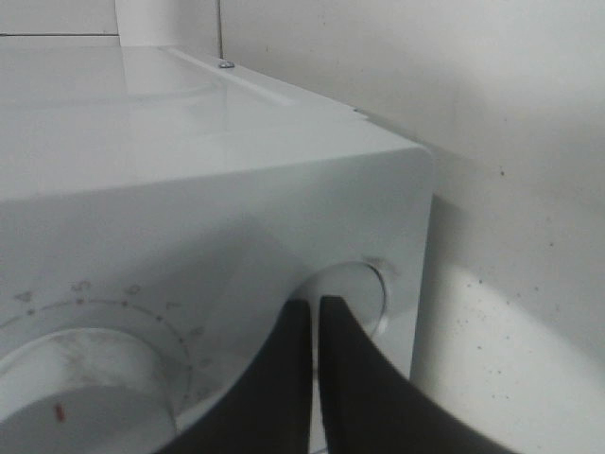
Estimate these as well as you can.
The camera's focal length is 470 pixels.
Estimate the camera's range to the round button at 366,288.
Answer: 12.3 cm
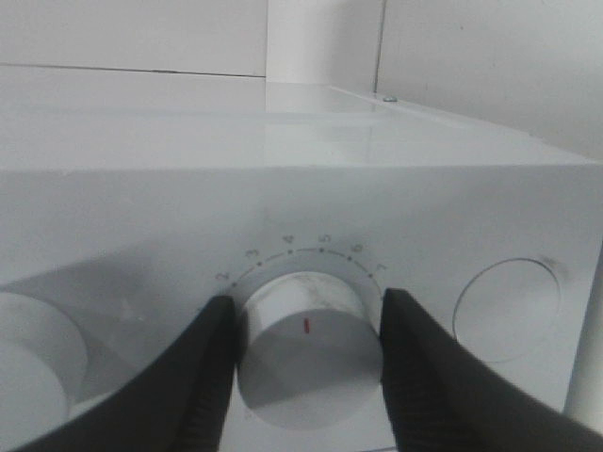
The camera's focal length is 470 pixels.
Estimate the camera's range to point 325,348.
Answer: 10.8 cm
